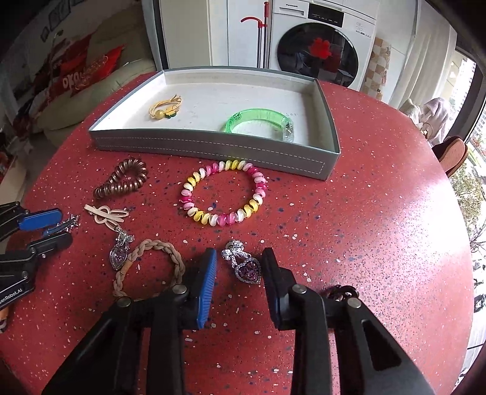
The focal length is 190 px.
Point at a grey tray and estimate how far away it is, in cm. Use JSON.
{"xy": [213, 146], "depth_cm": 16.0}
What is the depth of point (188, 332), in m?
0.101
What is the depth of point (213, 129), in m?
0.201
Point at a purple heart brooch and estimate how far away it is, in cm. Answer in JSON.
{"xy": [244, 267], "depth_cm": 12.2}
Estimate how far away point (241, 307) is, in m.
0.111
